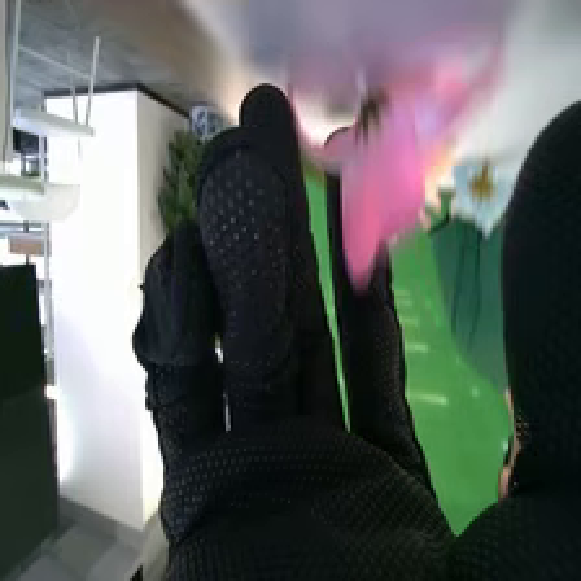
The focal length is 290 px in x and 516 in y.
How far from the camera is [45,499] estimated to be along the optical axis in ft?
2.086

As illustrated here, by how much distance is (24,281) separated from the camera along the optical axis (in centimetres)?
58.1

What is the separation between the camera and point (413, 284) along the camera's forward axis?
96.5 cm

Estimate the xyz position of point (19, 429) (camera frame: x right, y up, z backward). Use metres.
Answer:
(-0.542, -0.157, -0.575)

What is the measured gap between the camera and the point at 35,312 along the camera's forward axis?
603 mm

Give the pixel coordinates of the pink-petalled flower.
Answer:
(379, 195)

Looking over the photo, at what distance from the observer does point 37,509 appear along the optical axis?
61.9cm

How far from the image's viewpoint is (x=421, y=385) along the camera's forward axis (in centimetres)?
98.5

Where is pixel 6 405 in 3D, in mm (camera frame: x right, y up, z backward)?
(-543, -125, -551)

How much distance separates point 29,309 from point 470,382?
1174 mm

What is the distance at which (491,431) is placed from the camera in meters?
0.930

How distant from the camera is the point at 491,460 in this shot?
93.4 centimetres
